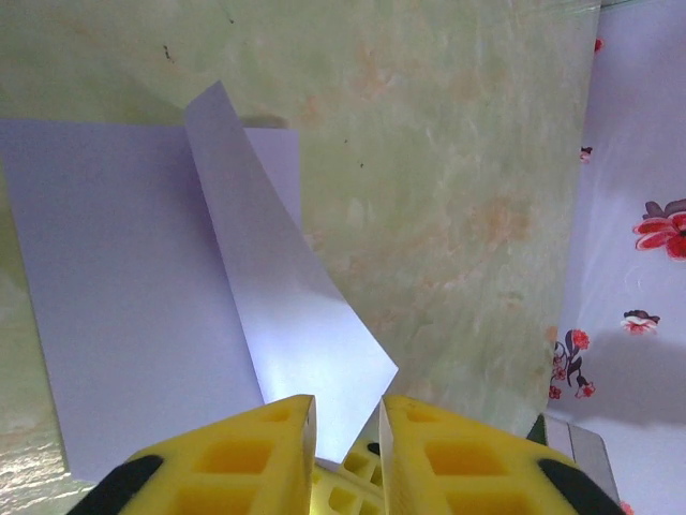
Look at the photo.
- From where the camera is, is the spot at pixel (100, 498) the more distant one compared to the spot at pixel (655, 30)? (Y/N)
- N
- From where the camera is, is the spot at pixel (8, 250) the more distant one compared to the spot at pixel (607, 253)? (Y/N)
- N
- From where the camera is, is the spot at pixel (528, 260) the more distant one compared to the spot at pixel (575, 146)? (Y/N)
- N
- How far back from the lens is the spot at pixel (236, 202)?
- Close to 0.13 metres.
